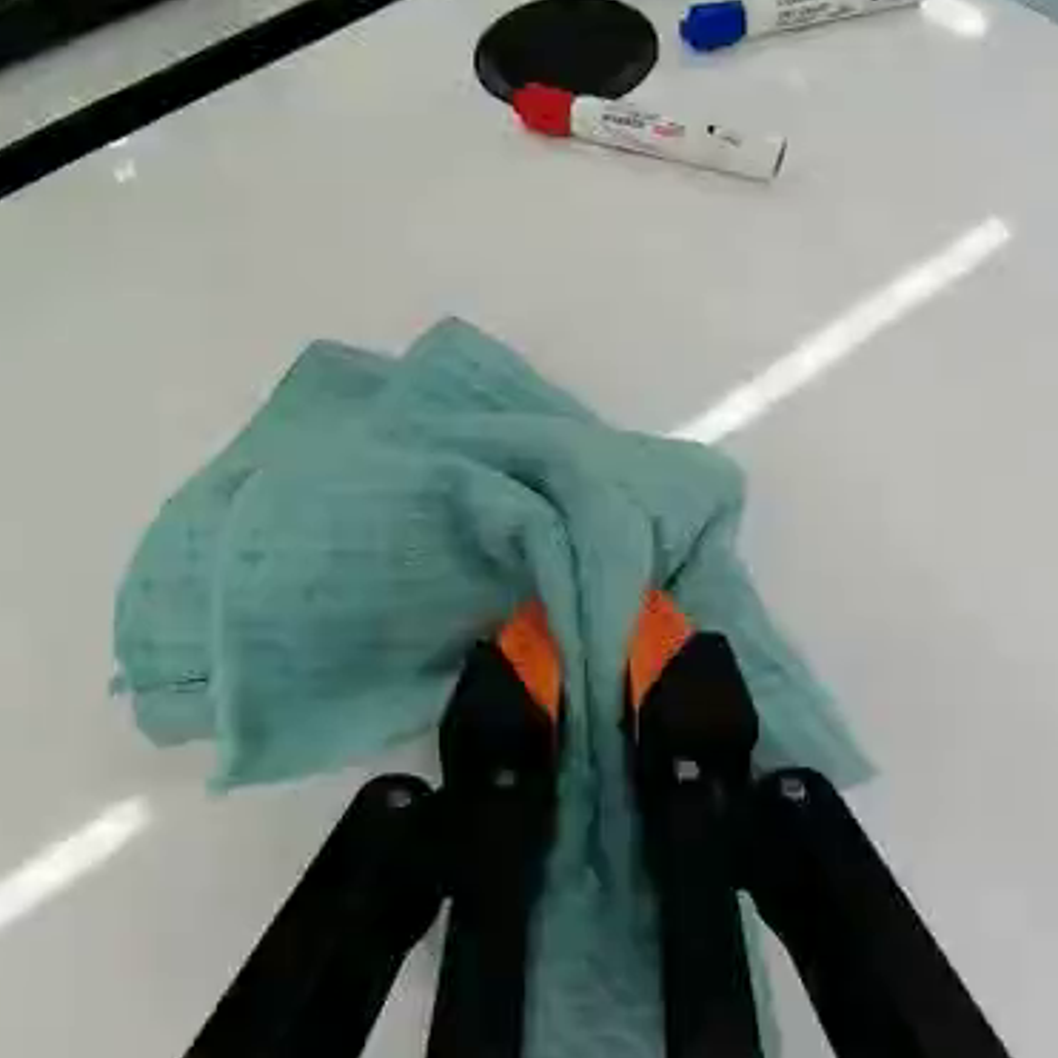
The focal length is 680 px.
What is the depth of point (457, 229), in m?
0.287
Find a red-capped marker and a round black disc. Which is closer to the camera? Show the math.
Red-capped marker: pixel (554, 112), depth ≈ 29.8 cm
Round black disc: pixel (591, 47), depth ≈ 33.0 cm
Compare the depths: 29.8 < 33.0
Closer: red-capped marker
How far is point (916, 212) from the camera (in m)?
0.274
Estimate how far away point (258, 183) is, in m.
0.307
